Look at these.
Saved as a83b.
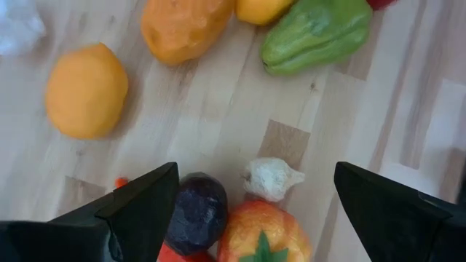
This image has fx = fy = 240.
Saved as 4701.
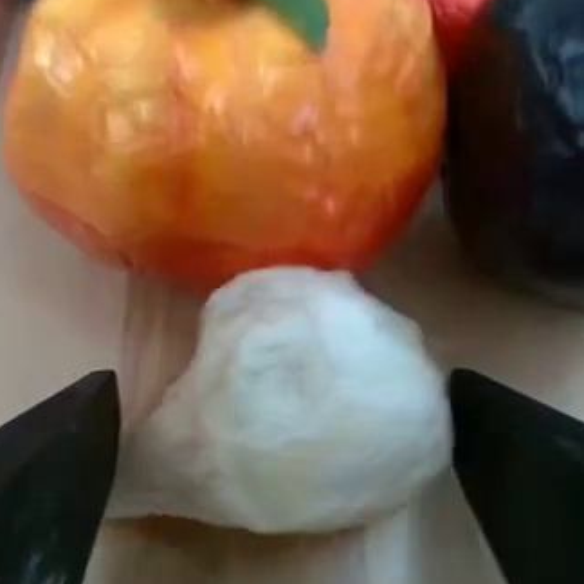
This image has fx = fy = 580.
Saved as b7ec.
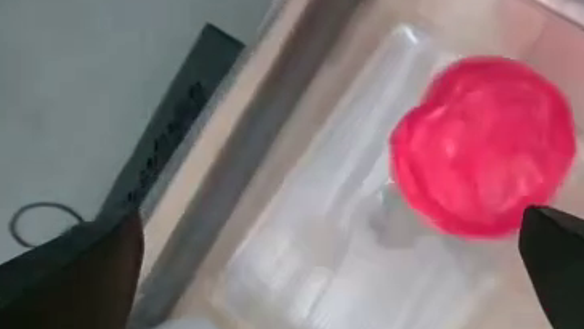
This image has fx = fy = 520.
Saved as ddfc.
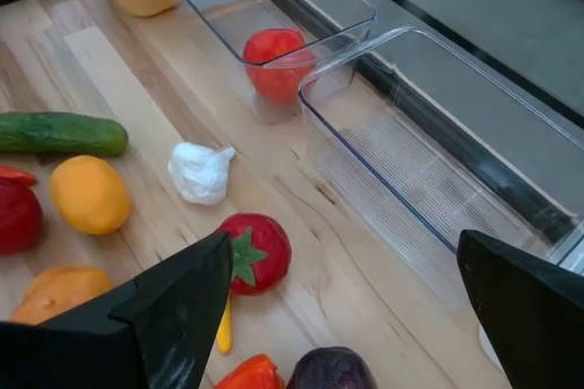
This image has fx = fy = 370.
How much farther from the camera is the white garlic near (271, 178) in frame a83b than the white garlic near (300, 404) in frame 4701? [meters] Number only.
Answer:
0.125
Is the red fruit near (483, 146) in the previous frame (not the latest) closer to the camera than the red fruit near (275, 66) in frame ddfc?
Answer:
yes
